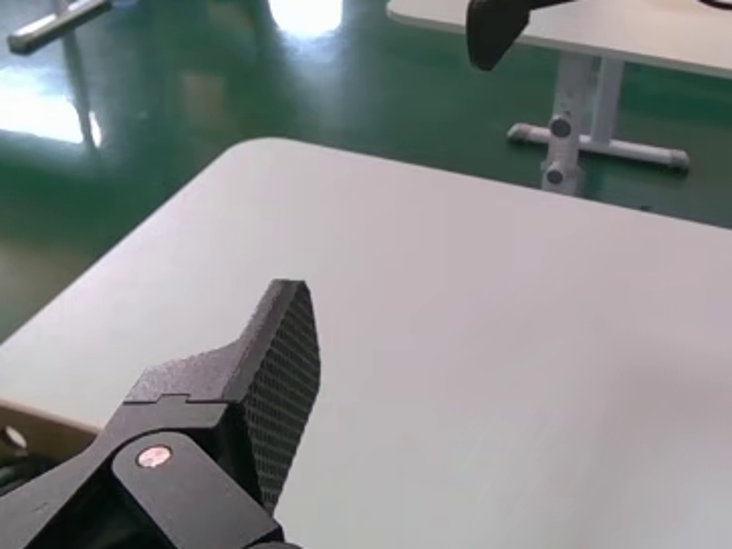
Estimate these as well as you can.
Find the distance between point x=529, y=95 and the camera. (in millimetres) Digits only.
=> 2815
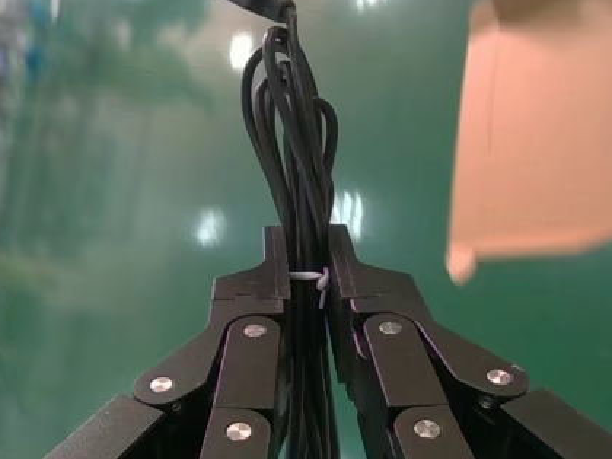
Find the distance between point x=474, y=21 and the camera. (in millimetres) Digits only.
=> 622
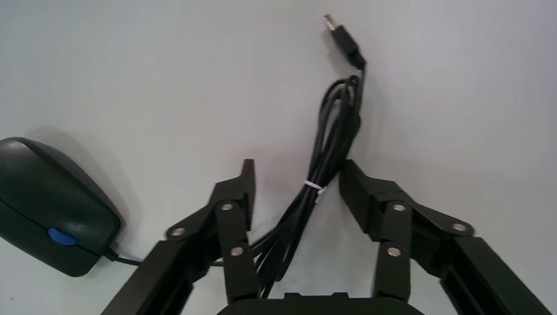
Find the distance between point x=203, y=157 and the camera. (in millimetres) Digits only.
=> 180
